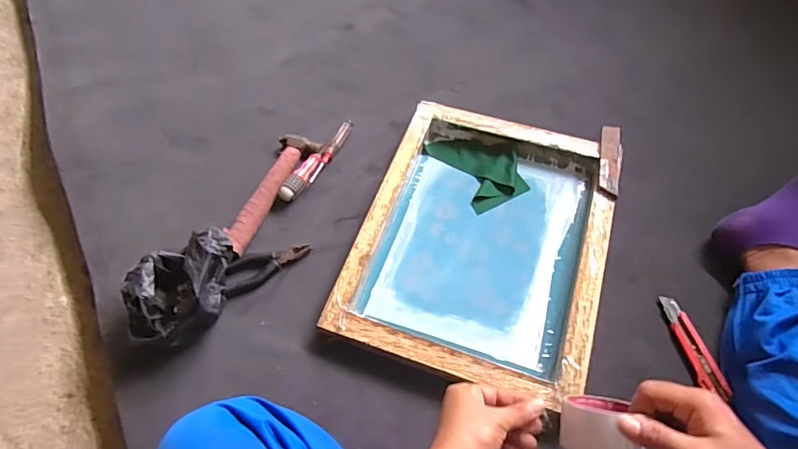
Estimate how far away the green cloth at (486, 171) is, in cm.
87.9
